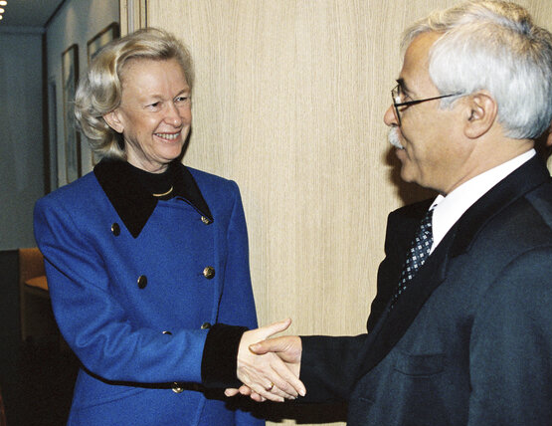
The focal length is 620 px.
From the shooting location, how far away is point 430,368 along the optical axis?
1.20 metres

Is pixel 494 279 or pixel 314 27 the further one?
pixel 314 27

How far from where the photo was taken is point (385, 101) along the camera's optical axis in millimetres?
2102

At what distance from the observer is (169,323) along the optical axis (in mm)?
1661

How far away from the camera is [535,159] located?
125 cm

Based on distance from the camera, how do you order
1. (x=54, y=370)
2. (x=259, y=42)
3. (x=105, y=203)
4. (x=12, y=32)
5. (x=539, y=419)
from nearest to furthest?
(x=539, y=419) → (x=105, y=203) → (x=259, y=42) → (x=54, y=370) → (x=12, y=32)

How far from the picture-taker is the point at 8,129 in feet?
36.1

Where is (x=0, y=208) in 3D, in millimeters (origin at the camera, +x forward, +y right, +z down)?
(11091, -4856, -77)

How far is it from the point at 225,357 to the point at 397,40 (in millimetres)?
1204

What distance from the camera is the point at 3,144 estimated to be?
10996 mm

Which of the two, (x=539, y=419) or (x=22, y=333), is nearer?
(x=539, y=419)

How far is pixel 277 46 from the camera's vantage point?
2.01 metres

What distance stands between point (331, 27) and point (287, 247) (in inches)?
29.0

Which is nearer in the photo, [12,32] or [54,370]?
[54,370]

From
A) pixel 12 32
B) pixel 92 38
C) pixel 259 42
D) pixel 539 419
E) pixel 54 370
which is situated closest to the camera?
pixel 539 419

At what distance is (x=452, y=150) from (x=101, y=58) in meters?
0.95

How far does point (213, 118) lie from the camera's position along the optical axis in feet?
6.66

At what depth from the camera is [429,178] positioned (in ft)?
4.59

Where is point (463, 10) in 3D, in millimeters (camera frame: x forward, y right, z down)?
(1313, 397, -427)

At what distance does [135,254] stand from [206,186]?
306 millimetres

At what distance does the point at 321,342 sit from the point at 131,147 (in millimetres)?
771

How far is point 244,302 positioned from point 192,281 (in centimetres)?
21

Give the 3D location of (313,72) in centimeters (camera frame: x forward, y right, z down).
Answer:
(204, 12, -46)
